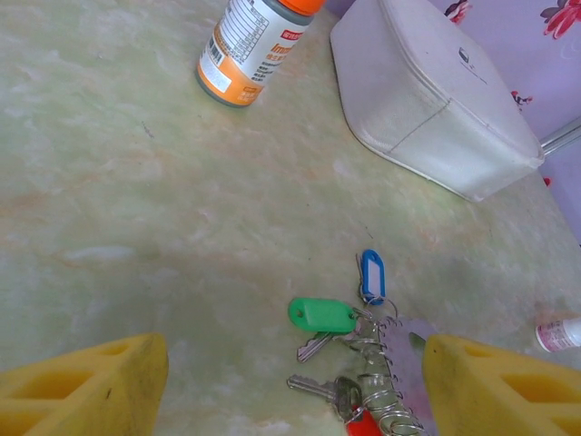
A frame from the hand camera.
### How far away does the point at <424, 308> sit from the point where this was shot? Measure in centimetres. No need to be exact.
Roughly 30 centimetres.

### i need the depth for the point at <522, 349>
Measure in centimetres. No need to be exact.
Roughly 37 centimetres.

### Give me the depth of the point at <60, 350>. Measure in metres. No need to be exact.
Roughly 0.15 metres.

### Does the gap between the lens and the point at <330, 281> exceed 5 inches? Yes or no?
Yes.

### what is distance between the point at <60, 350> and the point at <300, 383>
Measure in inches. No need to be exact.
Roughly 5 inches.

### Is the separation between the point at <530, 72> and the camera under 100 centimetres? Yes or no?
Yes.

